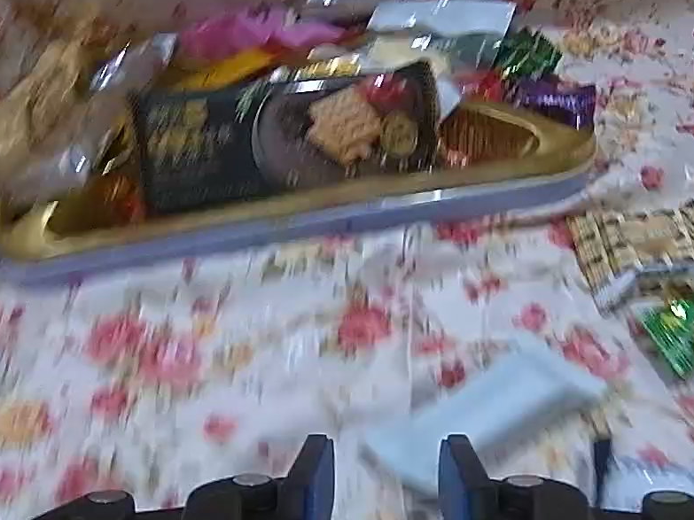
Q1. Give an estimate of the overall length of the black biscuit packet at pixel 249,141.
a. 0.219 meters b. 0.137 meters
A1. b

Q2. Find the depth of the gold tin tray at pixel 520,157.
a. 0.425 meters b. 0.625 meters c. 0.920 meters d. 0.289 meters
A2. d

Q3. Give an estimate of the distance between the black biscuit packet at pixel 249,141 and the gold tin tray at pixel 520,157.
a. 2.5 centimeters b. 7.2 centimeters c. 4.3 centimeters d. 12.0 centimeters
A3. d

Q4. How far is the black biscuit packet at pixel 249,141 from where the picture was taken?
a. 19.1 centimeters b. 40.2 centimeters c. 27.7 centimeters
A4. c

